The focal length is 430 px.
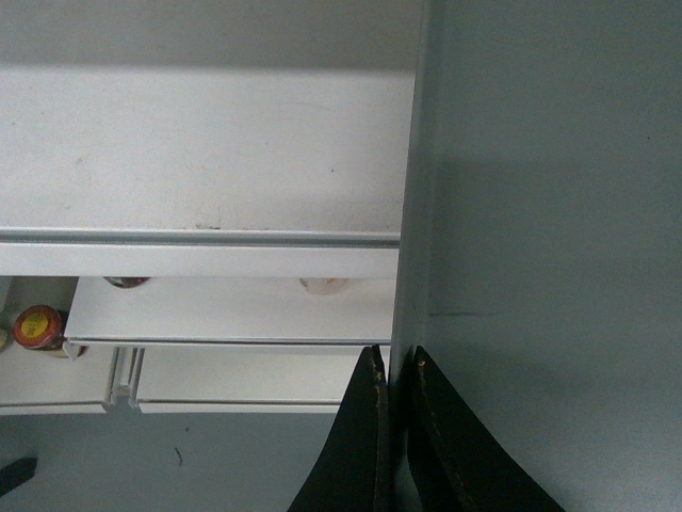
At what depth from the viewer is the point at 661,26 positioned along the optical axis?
13.2 centimetres

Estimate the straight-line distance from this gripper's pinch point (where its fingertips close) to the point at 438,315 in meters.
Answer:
0.017

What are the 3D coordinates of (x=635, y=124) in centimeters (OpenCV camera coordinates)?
(8.1, -4.0, 12.3)

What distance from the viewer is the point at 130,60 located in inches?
12.36

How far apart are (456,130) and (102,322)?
560 millimetres

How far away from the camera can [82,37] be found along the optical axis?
0.322m

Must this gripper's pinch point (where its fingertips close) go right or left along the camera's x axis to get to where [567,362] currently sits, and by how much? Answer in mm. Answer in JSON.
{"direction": "right", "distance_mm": 43}

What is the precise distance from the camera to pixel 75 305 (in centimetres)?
55.4

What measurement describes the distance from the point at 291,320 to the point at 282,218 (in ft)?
1.007

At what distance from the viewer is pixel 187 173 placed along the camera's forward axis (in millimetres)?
273

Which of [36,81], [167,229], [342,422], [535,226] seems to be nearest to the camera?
[342,422]

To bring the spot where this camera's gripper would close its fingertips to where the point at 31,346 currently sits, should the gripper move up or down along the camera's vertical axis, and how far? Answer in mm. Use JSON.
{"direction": "down", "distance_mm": 104}

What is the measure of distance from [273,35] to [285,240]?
0.173 metres

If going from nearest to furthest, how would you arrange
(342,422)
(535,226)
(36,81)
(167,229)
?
1. (342,422)
2. (535,226)
3. (167,229)
4. (36,81)

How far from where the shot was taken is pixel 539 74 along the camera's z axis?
0.126m

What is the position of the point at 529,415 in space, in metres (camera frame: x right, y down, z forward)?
(0.042, 0.036, 0.101)

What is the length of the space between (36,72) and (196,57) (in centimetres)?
11.2

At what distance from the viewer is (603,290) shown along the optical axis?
10.9 centimetres

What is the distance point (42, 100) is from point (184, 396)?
56.3cm

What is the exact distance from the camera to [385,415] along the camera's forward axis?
0.245 ft

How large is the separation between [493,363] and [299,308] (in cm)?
46.4

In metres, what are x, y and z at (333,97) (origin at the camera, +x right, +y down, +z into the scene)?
(-0.012, -0.116, 0.300)

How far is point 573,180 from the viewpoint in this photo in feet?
0.386

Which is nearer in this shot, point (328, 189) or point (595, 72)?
point (595, 72)

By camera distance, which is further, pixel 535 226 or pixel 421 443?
pixel 535 226

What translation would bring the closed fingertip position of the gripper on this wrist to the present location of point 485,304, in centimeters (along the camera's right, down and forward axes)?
(2.4, -1.3, 0.6)

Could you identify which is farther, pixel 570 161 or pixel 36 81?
pixel 36 81
